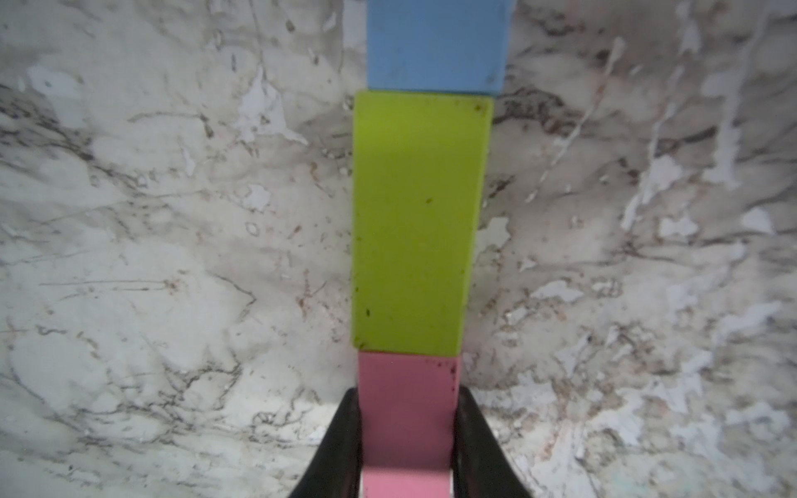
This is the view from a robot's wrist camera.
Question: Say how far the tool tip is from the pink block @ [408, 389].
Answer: 2.2 cm

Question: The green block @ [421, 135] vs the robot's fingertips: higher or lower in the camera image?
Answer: Higher

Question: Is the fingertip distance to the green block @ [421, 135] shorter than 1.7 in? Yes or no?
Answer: No

